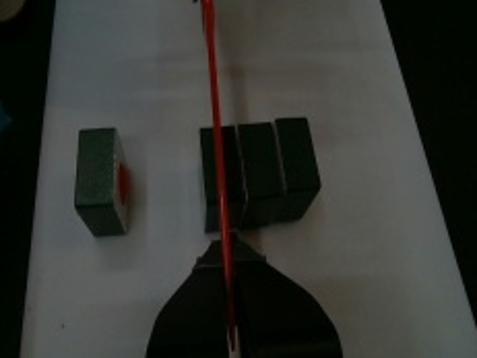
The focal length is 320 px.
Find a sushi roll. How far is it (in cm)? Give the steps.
Pixel: (265, 168)
Edge pixels: (244, 176), (279, 174)
Apparent size = sqrt((279 - 244)^2 + (176 - 174)^2) = 35 px
Actual size ≈ 1.8 cm
Depth = focal length * actual size / apparent size = 320 * 1.8 / 35 = 16.5 cm
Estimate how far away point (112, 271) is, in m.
0.185
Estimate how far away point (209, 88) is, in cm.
22.2
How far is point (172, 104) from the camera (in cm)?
21.7
